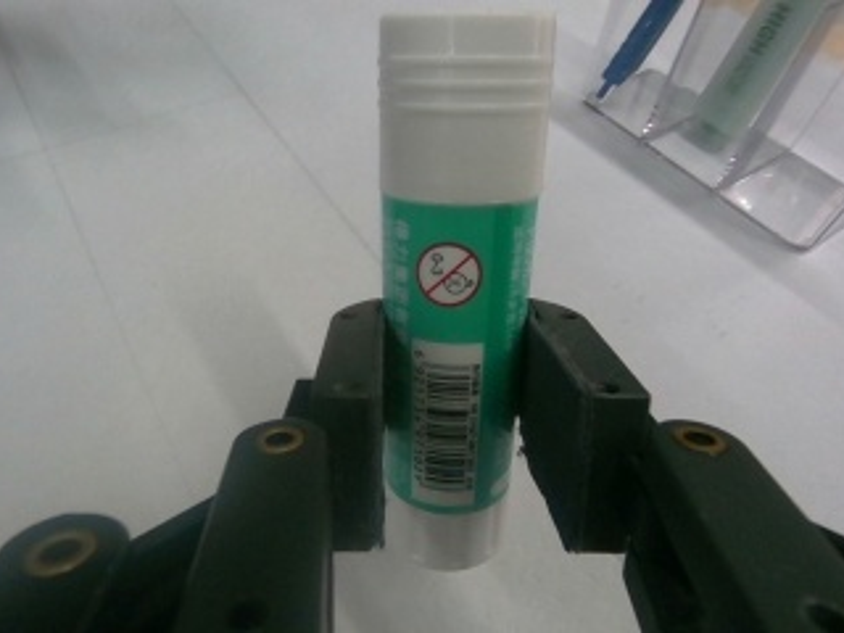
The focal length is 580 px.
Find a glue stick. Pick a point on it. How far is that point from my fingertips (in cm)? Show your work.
Where the fingertips would meet: pixel (447, 349), depth ≈ 11.2 cm
Glue stick: pixel (462, 61), depth ≈ 7.4 cm
Ahead = object depth − fingertip depth = 7.4 − 11.2 = -3.8 cm
Right of the fingertips ≈ -0.1 cm
Down from the fingertips ≈ -3.9 cm
Distance = √(ahead² + right² + down²) = √((-3.8)² + (-0.1)² + (-3.9)²) = 5.4 cm
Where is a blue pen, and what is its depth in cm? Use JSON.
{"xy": [639, 35], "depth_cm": 25.1}
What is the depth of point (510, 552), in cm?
15.7
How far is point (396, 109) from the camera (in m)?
0.079
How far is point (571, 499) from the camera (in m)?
0.078
